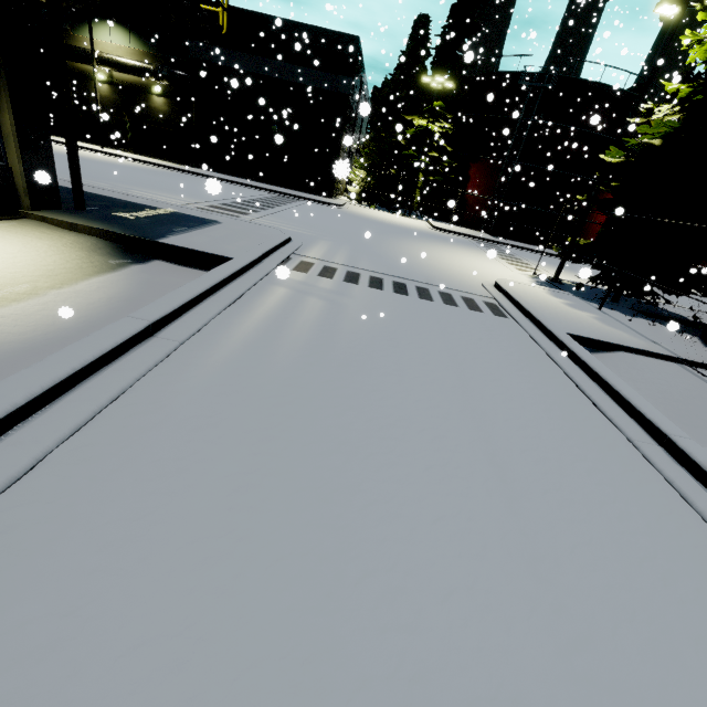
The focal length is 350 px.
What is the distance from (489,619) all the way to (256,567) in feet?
5.58

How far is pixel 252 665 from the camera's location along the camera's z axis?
6.64 ft

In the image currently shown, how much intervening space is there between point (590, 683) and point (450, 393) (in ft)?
11.0

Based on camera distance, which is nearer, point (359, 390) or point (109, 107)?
point (359, 390)

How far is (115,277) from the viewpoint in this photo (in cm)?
693

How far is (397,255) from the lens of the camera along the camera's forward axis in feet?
47.4

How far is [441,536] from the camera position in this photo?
119 inches

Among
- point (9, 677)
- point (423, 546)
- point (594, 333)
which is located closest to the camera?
point (9, 677)

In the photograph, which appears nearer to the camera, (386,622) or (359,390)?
(386,622)

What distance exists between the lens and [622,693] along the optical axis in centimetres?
228

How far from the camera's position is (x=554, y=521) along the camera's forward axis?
11.3 feet

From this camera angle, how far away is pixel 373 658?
2.16m

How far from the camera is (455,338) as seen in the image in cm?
737

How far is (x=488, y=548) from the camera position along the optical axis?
3.04m

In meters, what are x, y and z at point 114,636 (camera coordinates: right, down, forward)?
(-1.36, 1.61, 2.01)

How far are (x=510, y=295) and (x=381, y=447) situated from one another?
29.4 ft

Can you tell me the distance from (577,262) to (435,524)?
46.3 ft

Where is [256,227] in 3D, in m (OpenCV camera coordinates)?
(-3.38, -4.42, 12.36)

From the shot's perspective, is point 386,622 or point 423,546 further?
point 423,546

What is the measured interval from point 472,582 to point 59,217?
11.0 m

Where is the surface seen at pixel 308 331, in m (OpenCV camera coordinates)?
(-0.78, -0.38, 6.19)

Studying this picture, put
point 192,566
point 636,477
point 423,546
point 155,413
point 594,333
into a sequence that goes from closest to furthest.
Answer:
point 192,566 → point 423,546 → point 155,413 → point 636,477 → point 594,333

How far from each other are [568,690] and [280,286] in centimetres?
748
